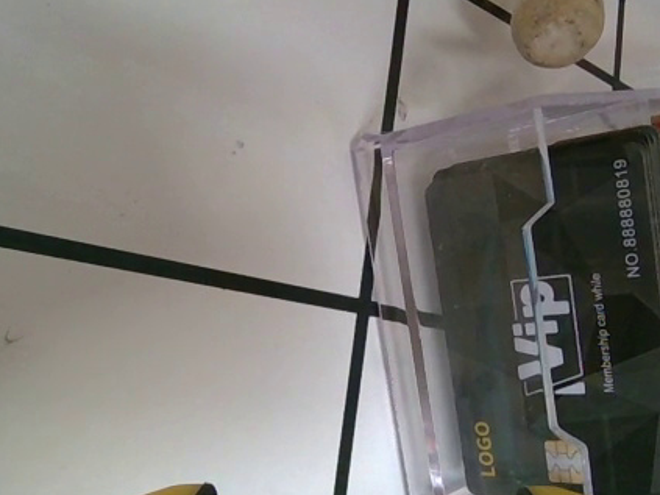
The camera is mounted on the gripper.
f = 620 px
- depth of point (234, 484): 0.138 metres
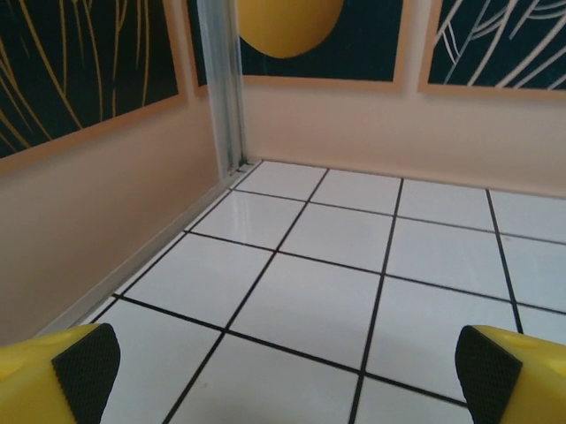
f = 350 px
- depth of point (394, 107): 0.460 metres
